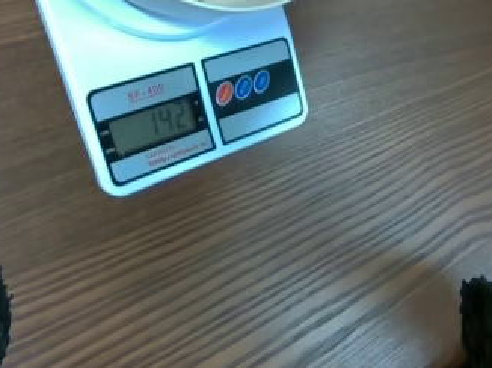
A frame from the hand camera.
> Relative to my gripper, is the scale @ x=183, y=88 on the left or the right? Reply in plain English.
Left, no doubt.
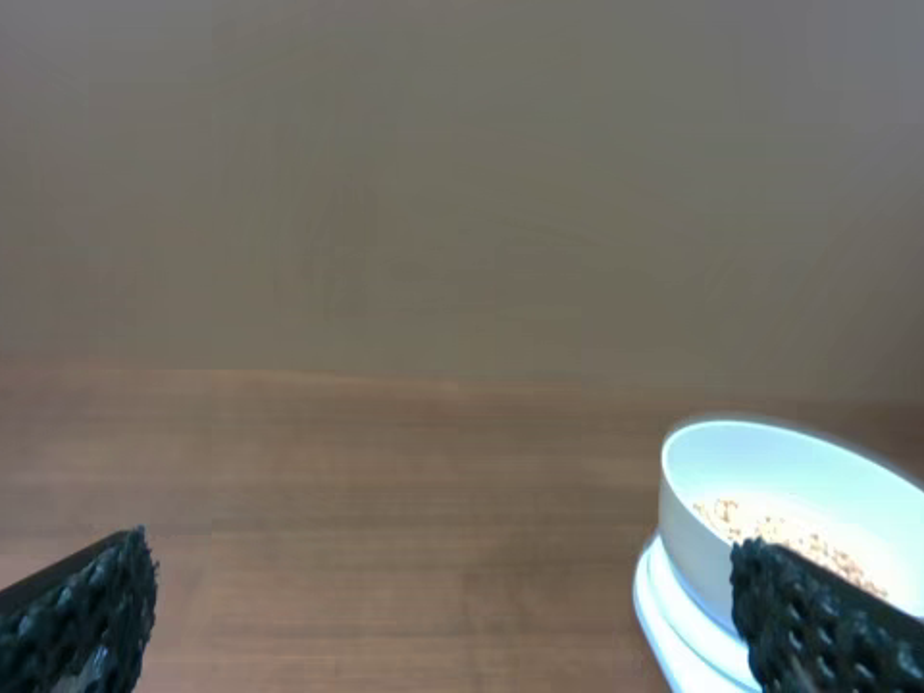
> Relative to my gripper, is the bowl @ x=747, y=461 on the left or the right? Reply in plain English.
Right, no doubt.
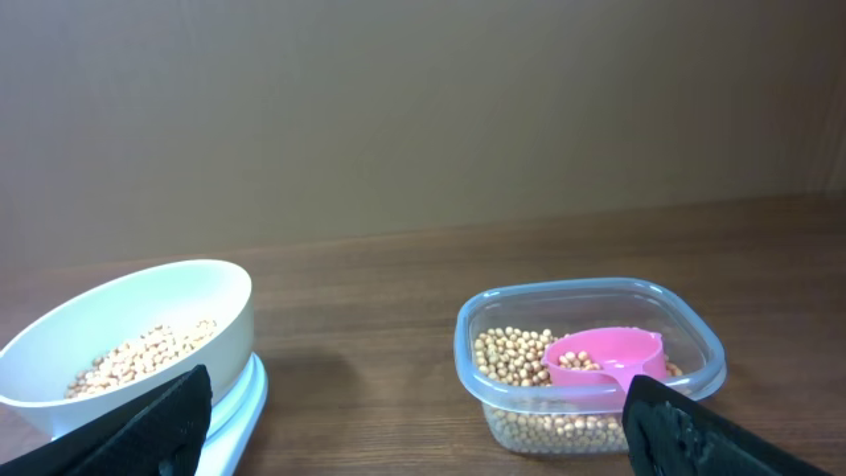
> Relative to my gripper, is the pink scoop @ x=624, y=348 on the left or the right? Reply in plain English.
Right, no doubt.
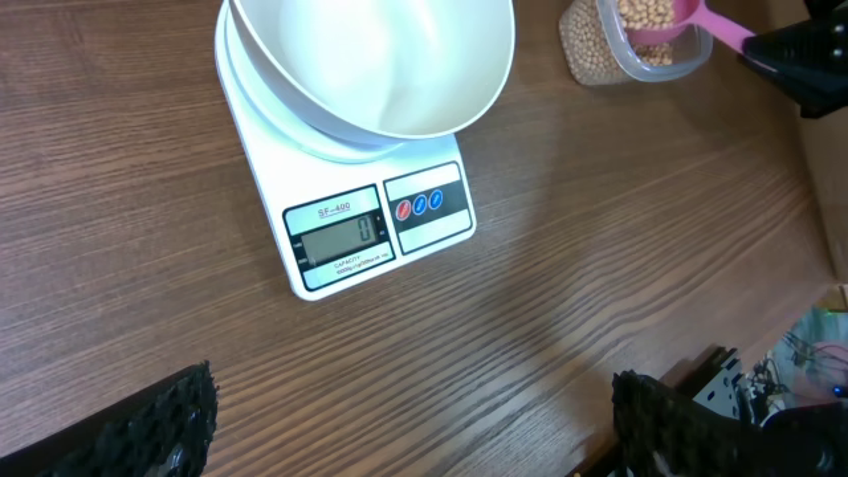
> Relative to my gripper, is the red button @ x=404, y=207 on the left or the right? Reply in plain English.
Left, no doubt.
